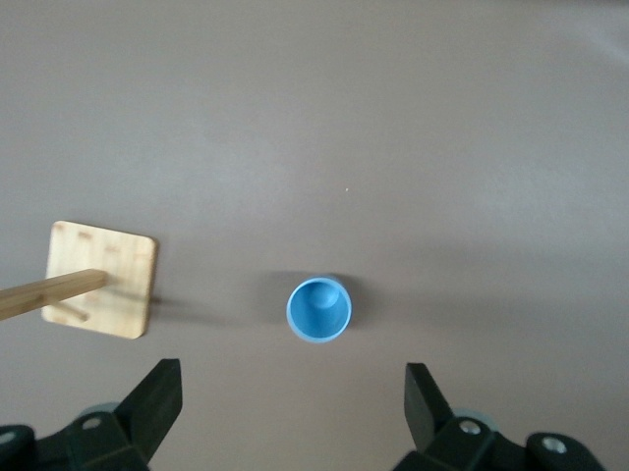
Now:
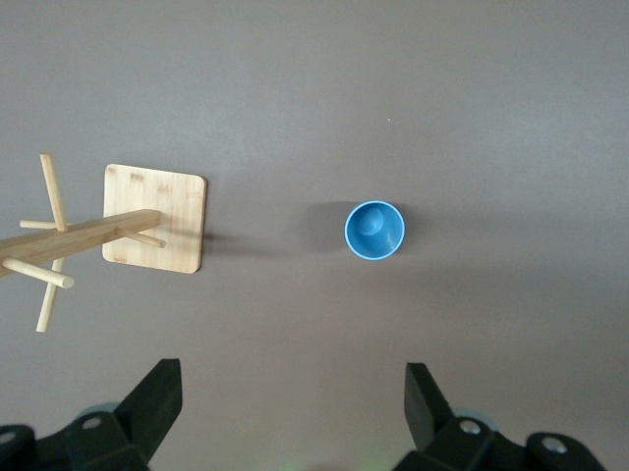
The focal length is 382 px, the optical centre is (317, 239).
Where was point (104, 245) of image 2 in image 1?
[44, 306]
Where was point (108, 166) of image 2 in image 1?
[56, 222]
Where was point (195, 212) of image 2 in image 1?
[142, 274]
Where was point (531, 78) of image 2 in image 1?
[492, 155]
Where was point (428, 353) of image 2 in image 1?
[385, 438]
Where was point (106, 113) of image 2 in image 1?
[59, 169]
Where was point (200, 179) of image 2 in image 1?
[150, 240]
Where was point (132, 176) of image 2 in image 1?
[79, 234]
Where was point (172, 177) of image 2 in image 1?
[120, 237]
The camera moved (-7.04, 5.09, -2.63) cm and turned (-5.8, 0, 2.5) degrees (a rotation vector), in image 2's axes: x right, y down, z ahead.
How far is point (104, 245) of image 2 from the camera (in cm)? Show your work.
Match in image 1: (44, 306)
Lens distortion: small
Corrected for the turn = (44, 306) rotated by (5.8, 0, -2.5) degrees = (50, 278)
Parallax in x = 50 − 104 = -54 px
Pixels from centre = 50 − 317 = -267 px
Depth = (focal length × move right − pixels from centre × move ahead) / parallax = (382 × (-7.04) − (-267) × (-2.63)) / (-54) = (-2689.28 − 702.21) / (-54) = -3391.49 / (-54) = 62.8 cm
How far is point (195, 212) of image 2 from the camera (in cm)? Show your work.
Match in image 1: (142, 274)
Lens distortion: small
Corrected for the turn = (142, 274) rotated by (5.8, 0, -2.5) degrees = (144, 243)
Parallax in x = 144 − 195 = -51 px
Pixels from centre = 144 − 317 = -173 px
Depth = (focal length × move right − pixels from centre × move ahead) / parallax = (382 × (-7.04) − (-173) × (-2.63)) / (-51) = (-2689.28 − 454.99) / (-51) = -3144.27 / (-51) = 61.7 cm
